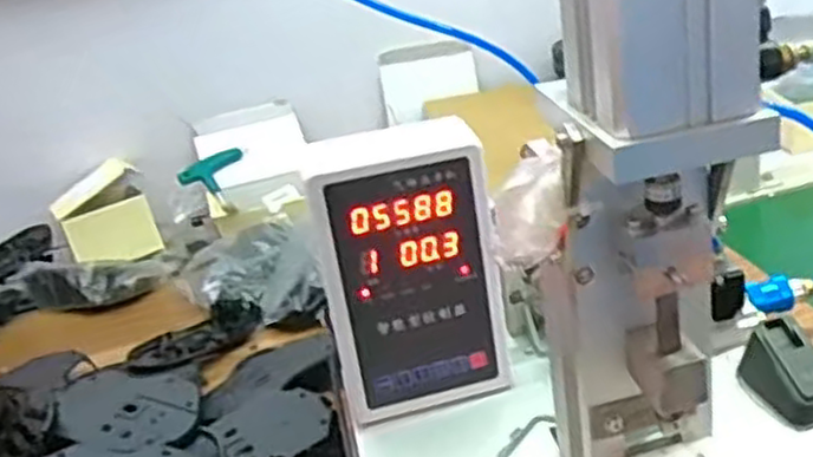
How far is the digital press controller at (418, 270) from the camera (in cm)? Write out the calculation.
Edges: (384, 127), (440, 405)
Physical size: about 18.3 cm
Size in pixels = sqrt((440 - 384)^2 + (405 - 127)^2) = 284 px
Focal length: about 860 px
Distance from the camera = focal length * physical size / size in pixels = 860 * 18.3 / 284 = 55.4 cm
